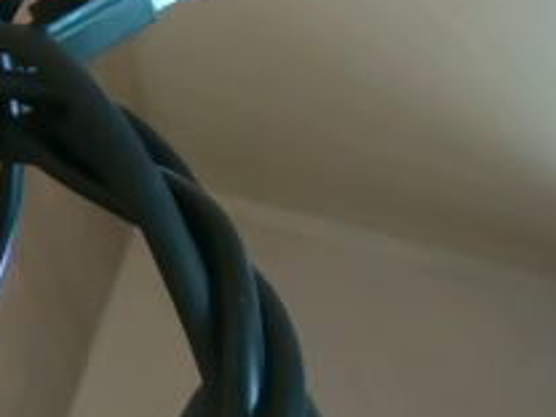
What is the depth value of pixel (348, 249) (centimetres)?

108.0 cm

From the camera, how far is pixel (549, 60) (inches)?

28.3 in

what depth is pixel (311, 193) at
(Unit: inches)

41.0 in

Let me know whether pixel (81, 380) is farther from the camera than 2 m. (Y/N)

N

